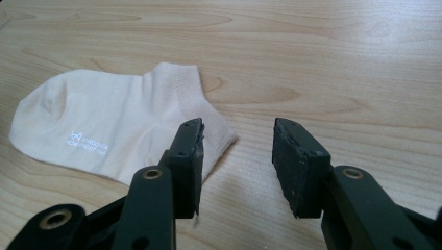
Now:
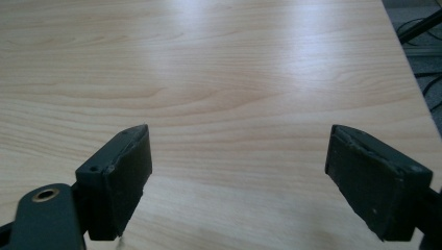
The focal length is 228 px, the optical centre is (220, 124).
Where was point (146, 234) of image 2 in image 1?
out of view
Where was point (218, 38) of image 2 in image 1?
out of view
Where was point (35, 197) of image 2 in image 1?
on the gripper
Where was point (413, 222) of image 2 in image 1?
on the gripper
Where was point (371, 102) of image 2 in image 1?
out of view
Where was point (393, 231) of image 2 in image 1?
on the gripper
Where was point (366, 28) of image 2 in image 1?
out of view
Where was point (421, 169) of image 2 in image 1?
on the gripper
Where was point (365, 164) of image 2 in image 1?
on the gripper
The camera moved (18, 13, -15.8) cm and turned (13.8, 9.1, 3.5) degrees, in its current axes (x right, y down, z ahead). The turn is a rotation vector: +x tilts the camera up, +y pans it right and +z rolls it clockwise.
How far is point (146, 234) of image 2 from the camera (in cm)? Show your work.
Same point in image 1: out of view, so can't triangulate
Depth by eye ≈ 12.7 cm
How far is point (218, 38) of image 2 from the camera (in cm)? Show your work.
Same point in image 1: out of view, so can't triangulate
Depth by eye ≈ 25.1 cm
